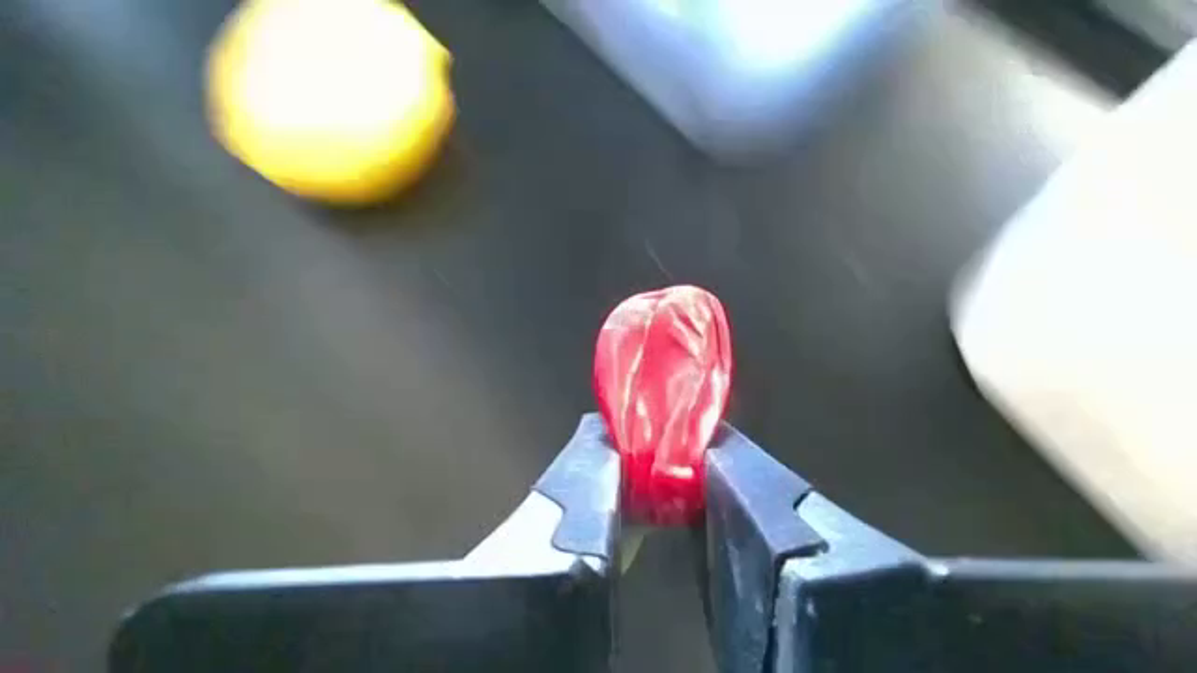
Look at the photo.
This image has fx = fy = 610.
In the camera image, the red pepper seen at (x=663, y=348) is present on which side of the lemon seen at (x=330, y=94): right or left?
right
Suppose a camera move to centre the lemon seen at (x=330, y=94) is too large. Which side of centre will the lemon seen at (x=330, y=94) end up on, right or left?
right
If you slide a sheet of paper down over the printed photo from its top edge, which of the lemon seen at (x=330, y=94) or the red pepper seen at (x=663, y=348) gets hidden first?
the lemon
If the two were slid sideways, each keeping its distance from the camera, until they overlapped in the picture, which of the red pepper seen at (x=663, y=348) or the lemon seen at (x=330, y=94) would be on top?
the red pepper
